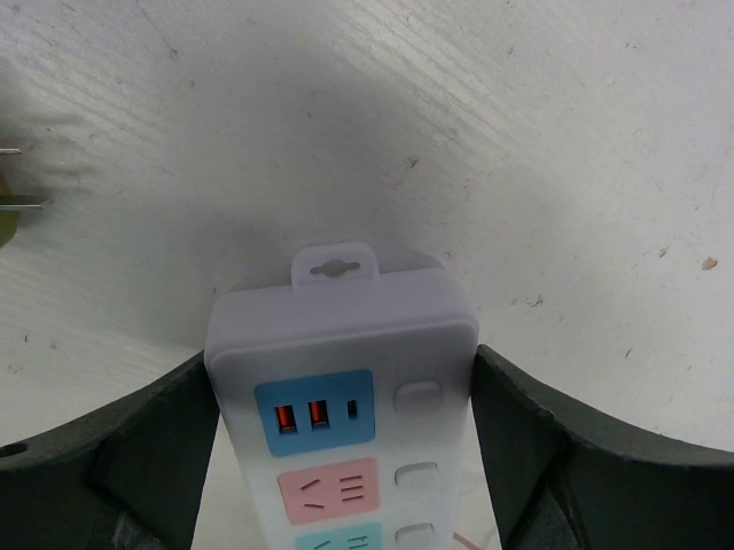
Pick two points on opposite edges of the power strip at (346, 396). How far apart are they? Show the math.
Actual span ≈ 7.4 cm
Endpoints: (217, 396), (468, 396)
Span in pixels = 468 − 217 = 251 px
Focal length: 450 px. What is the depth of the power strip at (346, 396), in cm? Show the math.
Depth = focal length × actual span ÷ span in pixels = 450 × 7.4 ÷ 251 = 13.3 cm
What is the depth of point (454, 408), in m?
0.141
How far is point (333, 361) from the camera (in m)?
0.122
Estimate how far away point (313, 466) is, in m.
0.145
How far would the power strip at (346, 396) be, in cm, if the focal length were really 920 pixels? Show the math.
Depth = focal length × actual span ÷ span in pixels = 920 × 7.4 ÷ 251 = 27.1 cm
